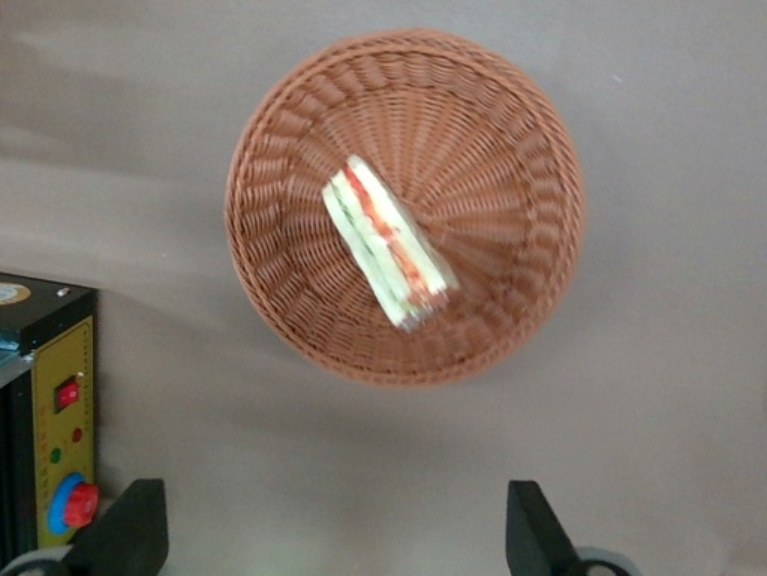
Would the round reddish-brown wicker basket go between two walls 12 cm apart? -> No
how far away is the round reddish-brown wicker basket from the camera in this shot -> 48.9 cm
